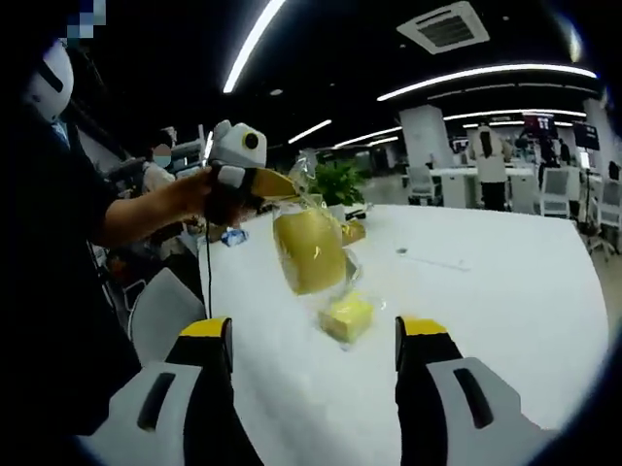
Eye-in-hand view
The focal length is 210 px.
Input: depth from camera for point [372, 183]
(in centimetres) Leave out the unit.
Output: 498.3
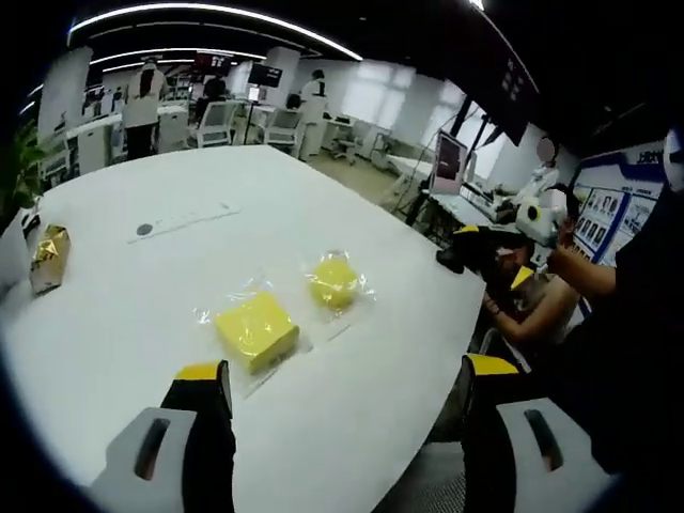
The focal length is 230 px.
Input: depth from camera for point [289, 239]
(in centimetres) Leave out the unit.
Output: 46.3
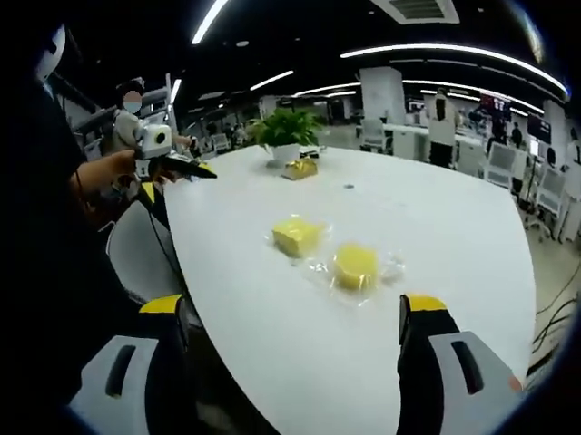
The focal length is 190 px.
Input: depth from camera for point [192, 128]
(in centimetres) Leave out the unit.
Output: 467.8
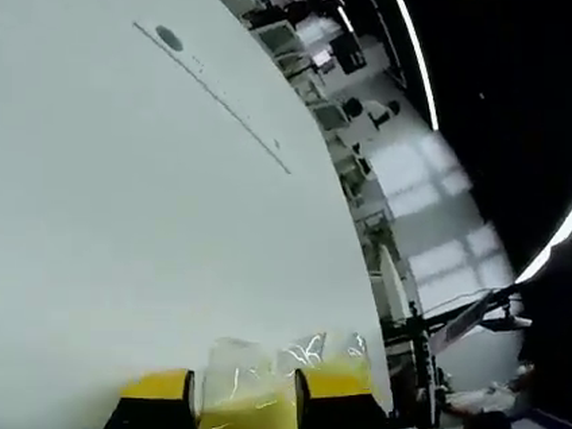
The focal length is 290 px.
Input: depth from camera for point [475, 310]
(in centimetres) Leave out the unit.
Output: 68.6
